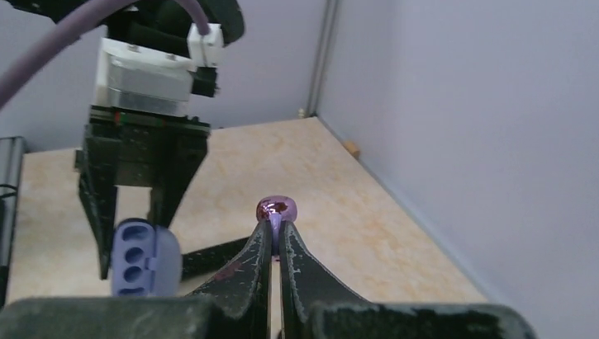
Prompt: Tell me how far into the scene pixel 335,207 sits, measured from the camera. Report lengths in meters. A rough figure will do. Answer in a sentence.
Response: In camera coordinates, pixel 335,207 has a depth of 0.74 meters.

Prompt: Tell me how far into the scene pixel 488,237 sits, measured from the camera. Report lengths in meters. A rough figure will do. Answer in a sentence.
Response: In camera coordinates, pixel 488,237 has a depth of 0.64 meters.

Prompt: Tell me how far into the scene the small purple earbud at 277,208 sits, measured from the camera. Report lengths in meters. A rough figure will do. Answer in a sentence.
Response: In camera coordinates, the small purple earbud at 277,208 has a depth of 0.15 meters.

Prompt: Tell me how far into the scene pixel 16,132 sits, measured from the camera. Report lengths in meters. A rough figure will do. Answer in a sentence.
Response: In camera coordinates, pixel 16,132 has a depth of 0.75 meters.

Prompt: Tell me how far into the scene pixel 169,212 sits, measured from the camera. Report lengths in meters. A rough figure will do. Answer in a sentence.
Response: In camera coordinates, pixel 169,212 has a depth of 0.27 meters.

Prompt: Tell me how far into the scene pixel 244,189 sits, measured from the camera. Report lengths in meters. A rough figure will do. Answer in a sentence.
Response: In camera coordinates, pixel 244,189 has a depth of 0.74 meters.

